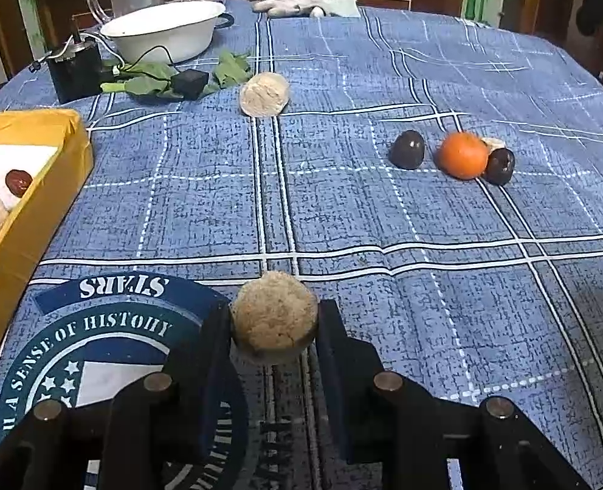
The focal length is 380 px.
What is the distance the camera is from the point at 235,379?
0.492ft

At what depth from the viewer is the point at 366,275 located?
0.617 feet

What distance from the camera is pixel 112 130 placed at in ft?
0.894

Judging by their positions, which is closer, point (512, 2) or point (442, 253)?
point (442, 253)

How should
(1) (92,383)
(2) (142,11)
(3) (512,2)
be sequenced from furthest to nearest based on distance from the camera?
(3) (512,2) → (2) (142,11) → (1) (92,383)

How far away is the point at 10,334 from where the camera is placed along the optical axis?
14.8 centimetres

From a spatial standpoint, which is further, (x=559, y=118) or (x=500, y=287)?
(x=559, y=118)

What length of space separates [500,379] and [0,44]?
1.551 m

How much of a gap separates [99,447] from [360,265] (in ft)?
0.497

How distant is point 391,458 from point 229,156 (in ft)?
0.746

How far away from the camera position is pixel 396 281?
0.187m

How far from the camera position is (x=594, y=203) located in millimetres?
231

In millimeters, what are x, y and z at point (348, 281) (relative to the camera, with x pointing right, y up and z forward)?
(23, -18, 186)

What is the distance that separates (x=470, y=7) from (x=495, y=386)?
1.185 m

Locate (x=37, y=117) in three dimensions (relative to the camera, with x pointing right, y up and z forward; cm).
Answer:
(-20.3, 9.6, 22.4)

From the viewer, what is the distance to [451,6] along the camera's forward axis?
0.795 meters

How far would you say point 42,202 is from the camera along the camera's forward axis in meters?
0.176

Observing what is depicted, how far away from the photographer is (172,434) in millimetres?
65

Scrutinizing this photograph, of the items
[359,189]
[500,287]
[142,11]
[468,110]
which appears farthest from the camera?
[142,11]

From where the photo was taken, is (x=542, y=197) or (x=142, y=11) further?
(x=142, y=11)

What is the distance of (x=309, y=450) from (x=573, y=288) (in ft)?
0.569

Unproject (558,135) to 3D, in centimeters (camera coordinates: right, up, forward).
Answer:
(26.2, 10.3, 30.2)

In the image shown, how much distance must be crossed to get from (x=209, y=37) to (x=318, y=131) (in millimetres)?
219
